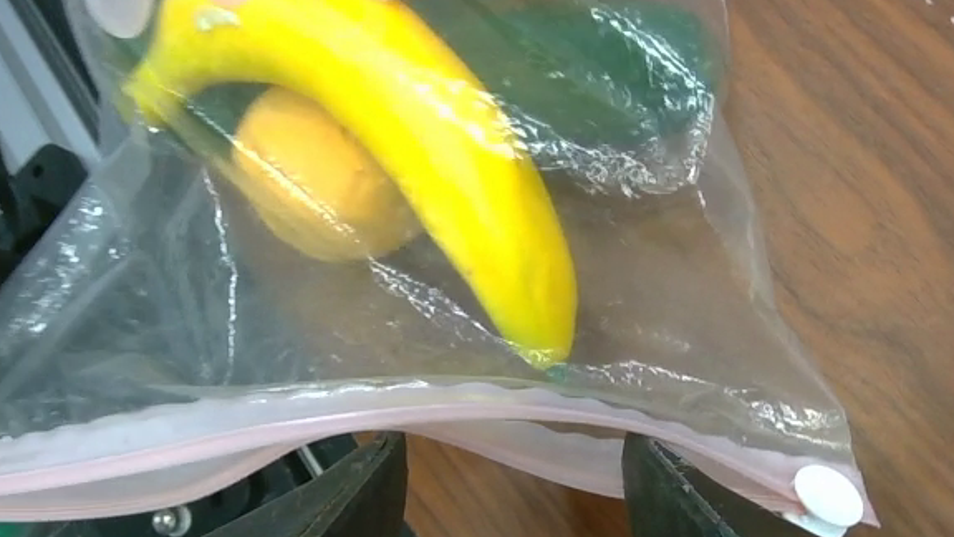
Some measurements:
If the yellow banana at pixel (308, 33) slid a bit leftward in the camera's view, would the room between it and the gripper become smaller or larger?

larger

To slide the yellow banana away from the centre of the photo, which side of it should I push, right or left?

right

